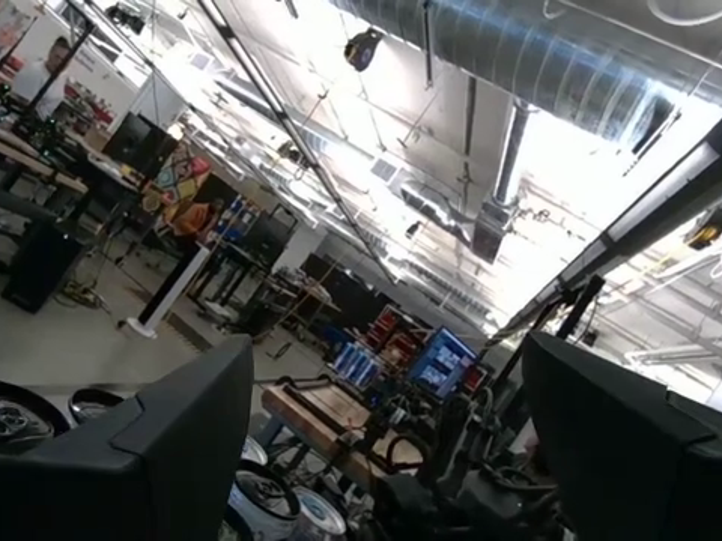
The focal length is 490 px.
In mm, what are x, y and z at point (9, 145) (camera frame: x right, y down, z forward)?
(-2207, -790, 2951)

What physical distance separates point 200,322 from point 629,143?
14.906 feet

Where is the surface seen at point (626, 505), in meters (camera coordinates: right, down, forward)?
(0.039, 0.034, 0.071)

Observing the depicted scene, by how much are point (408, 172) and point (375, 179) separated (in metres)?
0.389

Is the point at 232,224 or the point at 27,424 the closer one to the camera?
the point at 27,424

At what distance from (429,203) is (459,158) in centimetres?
78.7

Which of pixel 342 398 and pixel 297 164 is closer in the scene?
pixel 342 398

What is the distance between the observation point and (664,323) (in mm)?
4924

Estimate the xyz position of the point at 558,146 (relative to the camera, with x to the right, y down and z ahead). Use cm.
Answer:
(140.7, -88.6, 352.9)

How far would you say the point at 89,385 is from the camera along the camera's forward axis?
2.813 meters

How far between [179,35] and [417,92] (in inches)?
118.92

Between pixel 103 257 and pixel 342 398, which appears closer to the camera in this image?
pixel 342 398

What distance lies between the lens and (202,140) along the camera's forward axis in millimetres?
5648

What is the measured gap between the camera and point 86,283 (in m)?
4.102

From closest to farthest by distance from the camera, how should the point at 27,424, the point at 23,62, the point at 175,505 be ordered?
1. the point at 175,505
2. the point at 27,424
3. the point at 23,62

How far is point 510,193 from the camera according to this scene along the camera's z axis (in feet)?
14.602

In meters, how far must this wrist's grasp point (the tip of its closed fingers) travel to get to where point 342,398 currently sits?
2.395

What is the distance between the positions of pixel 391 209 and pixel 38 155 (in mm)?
3590

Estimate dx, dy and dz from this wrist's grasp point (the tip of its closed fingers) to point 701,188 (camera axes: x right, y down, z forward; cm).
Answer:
(131.5, -33.9, 182.2)

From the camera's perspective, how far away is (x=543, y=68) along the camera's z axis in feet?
8.127

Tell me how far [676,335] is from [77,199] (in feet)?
18.276

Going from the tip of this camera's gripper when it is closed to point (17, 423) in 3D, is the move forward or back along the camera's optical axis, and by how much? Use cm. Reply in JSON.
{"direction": "forward", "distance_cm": 9.7}

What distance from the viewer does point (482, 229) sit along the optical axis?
5.374 metres

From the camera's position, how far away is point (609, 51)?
2329 mm

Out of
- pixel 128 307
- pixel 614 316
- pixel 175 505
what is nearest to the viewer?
pixel 175 505

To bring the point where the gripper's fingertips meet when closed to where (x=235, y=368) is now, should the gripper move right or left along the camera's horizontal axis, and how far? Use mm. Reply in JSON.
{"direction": "left", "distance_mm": 28}

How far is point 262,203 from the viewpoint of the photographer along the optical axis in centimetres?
572.0
